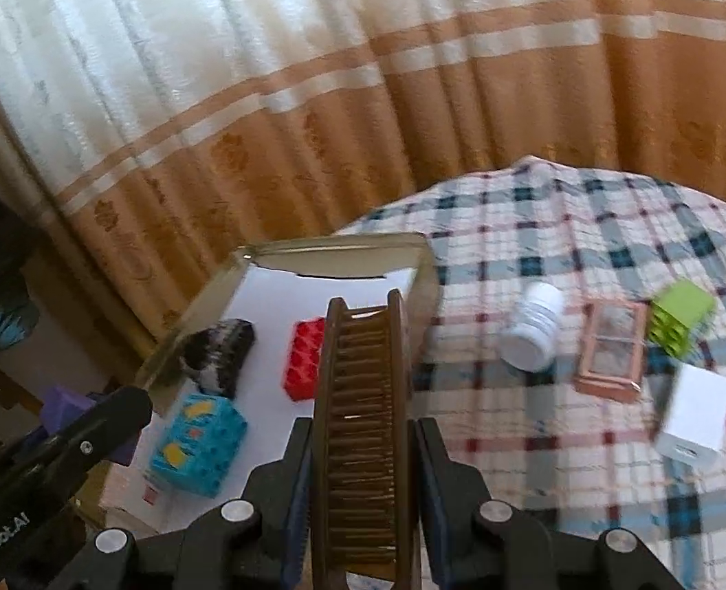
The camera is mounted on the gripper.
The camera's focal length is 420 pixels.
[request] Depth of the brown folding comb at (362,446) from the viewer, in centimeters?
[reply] around 9.9cm
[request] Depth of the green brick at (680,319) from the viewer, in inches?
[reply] around 8.1in
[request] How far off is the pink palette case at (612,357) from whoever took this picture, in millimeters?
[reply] around 225mm
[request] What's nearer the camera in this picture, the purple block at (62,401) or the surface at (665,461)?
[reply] the purple block at (62,401)
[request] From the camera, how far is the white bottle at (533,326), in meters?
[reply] around 0.244m
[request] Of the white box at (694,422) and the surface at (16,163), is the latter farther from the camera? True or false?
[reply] true
